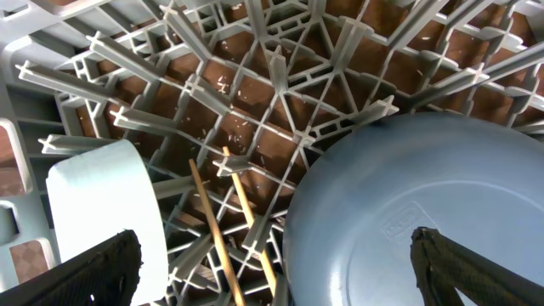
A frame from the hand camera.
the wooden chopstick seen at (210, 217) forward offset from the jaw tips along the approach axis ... 4.8 in.
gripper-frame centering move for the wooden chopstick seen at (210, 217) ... Left by 2.0 in, down by 3.1 in.
